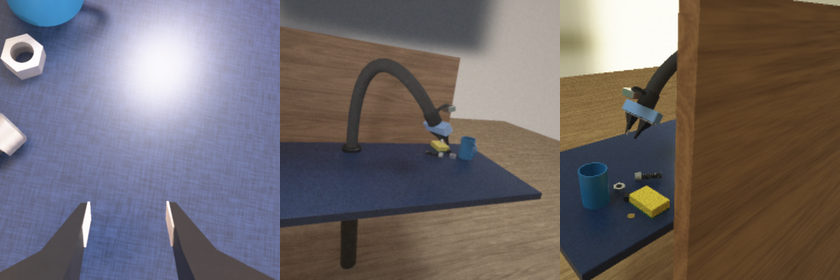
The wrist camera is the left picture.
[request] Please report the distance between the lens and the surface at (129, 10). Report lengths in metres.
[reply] around 0.292 metres
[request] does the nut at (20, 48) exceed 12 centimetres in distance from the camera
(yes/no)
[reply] yes
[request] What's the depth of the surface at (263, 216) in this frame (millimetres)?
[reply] around 264 millimetres
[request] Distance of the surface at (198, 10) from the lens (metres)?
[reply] around 0.303 metres
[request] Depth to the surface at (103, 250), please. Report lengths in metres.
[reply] around 0.238 metres
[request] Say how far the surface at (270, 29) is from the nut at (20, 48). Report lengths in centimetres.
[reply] around 25.3 centimetres
